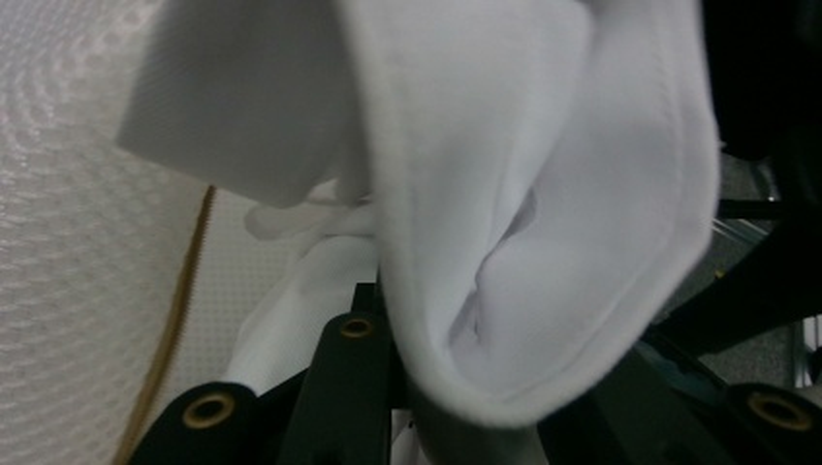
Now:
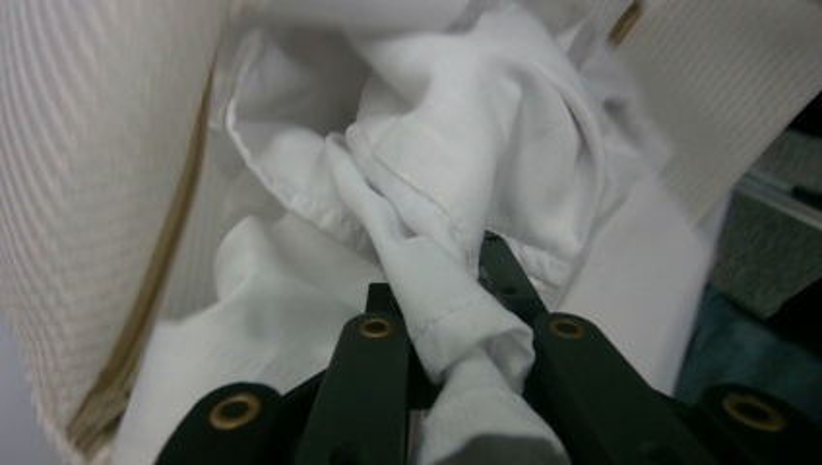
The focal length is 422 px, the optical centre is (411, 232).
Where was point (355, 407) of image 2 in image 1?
on the gripper
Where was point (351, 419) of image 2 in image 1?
on the gripper
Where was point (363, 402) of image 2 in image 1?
on the gripper
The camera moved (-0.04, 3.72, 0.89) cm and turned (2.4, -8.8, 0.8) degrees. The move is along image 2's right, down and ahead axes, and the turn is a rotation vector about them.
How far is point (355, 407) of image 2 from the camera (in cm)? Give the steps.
Same point in image 1: it moves with the camera, so can't triangulate
Depth by eye ≈ 5.4 cm
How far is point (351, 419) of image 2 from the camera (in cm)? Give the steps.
Same point in image 1: it moves with the camera, so can't triangulate
Depth by eye ≈ 5.2 cm
